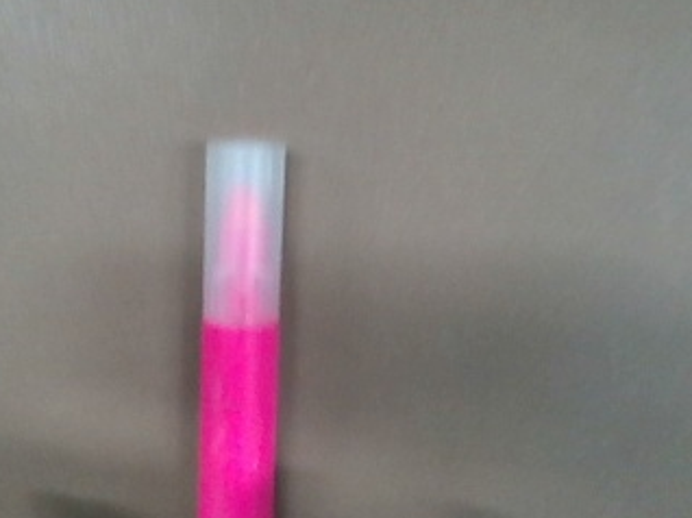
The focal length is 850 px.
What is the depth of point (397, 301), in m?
0.176
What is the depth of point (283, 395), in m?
0.178
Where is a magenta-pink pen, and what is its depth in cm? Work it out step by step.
Location: (238, 449)
Opposite edges: (198, 457), (274, 459)
Apparent size = sqrt((274 - 198)**2 + (459 - 457)**2) = 76 px
True size ~ 1.5 cm
Distance from the camera = focal length * true size / apparent size = 850 * 1.5 / 76 = 16.8 cm
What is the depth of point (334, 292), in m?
0.175
